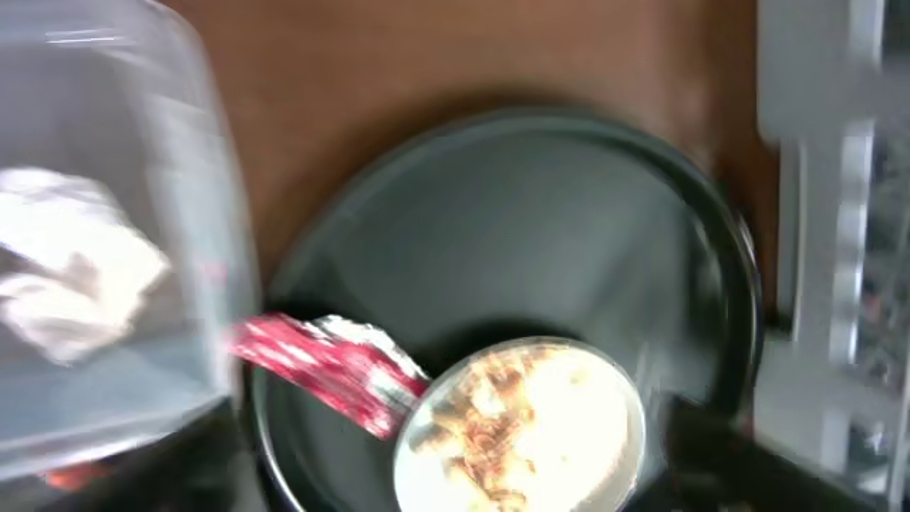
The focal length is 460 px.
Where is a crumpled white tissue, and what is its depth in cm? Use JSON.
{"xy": [71, 278], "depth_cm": 26.0}
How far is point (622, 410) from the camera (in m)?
0.34
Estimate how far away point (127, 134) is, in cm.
24.8
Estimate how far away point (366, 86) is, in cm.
26.8
